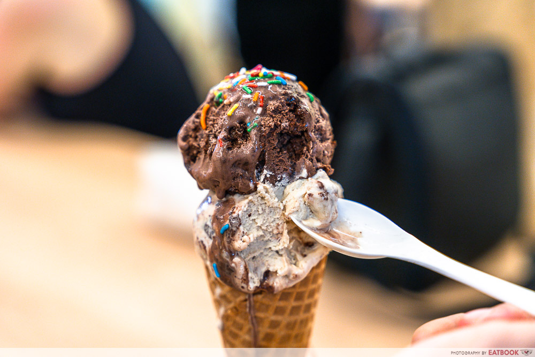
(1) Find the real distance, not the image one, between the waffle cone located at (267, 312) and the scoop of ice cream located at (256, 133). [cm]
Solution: 8 cm
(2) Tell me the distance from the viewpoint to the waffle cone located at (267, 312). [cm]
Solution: 22 cm
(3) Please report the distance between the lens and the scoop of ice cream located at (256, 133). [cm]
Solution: 20 cm
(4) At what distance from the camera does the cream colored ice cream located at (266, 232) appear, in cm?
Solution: 21 cm
